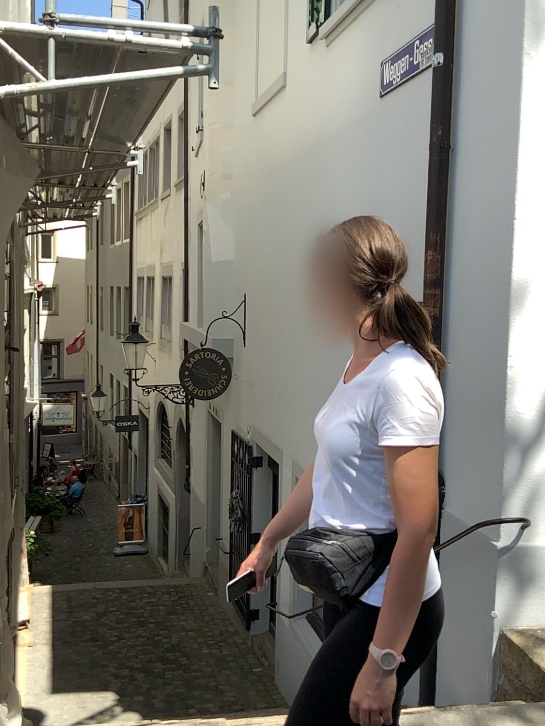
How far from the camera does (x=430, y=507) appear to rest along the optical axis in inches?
56.4

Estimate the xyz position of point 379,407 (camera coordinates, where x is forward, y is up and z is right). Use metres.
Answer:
(1.48, -0.08, 0.20)

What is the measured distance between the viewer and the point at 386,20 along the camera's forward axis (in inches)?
175

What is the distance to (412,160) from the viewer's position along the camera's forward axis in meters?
4.28

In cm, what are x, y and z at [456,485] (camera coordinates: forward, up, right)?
(383, -60, 90)

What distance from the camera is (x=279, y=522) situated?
1.94 metres

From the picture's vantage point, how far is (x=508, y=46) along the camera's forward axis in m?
3.33

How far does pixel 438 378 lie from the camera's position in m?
1.45

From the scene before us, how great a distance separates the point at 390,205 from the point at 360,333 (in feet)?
9.72

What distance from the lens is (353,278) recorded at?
5.11ft

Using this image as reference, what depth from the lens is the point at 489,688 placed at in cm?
351

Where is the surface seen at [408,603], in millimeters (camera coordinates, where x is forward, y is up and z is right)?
(1473, -449, 254)

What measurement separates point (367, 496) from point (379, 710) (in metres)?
0.39

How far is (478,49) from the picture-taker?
356cm
